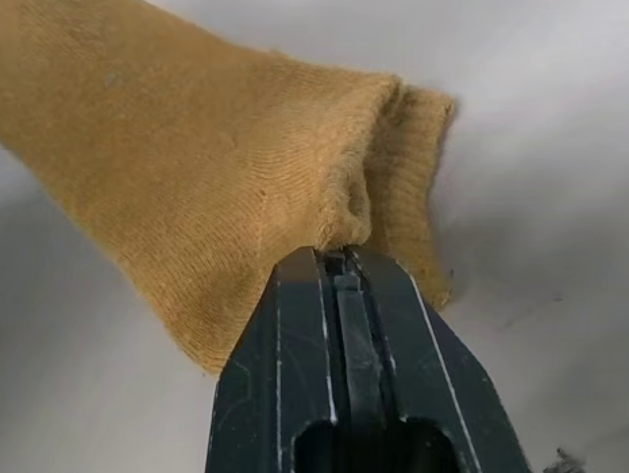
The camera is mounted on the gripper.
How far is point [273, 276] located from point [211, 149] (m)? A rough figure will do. 0.07
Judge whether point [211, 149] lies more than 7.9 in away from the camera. No.
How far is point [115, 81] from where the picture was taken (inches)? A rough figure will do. 5
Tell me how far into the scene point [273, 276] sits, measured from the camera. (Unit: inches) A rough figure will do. 3
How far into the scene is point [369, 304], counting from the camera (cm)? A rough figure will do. 7
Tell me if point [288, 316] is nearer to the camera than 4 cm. No.
